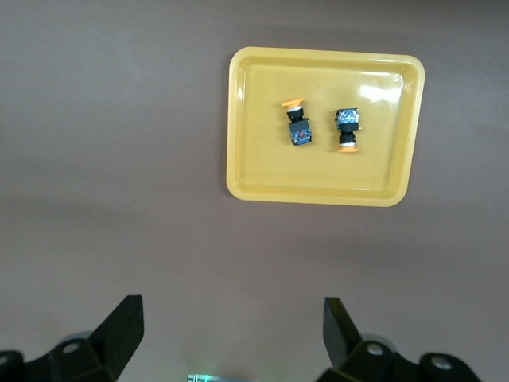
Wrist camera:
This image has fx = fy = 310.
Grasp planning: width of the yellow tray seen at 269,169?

Approx. 13.3 inches.

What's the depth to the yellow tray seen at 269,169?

Approx. 23.2 inches.

